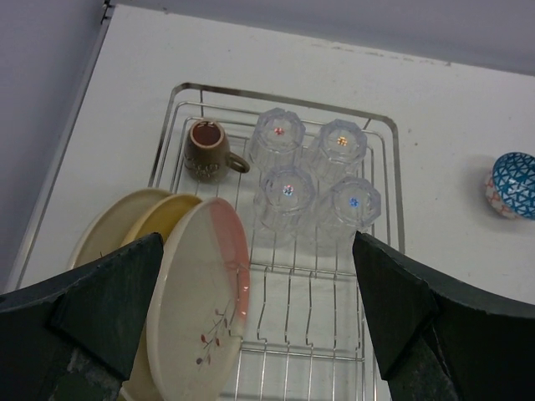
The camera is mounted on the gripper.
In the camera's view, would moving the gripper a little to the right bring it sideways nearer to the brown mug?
No
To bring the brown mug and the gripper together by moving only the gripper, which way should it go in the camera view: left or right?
Left
